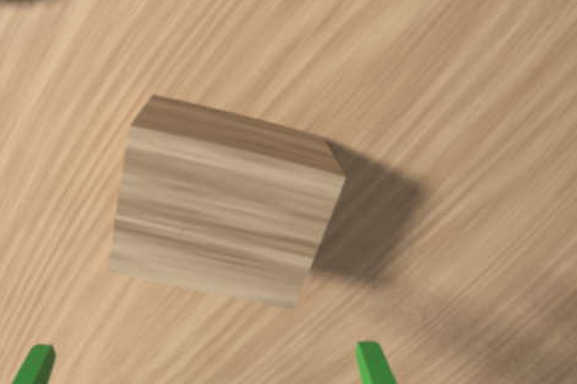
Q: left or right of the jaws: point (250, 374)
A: right
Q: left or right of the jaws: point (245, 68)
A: right
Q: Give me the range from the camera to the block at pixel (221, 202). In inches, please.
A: 5.8
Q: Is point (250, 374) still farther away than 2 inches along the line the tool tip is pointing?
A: yep
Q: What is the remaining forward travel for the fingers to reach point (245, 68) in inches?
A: 3.9
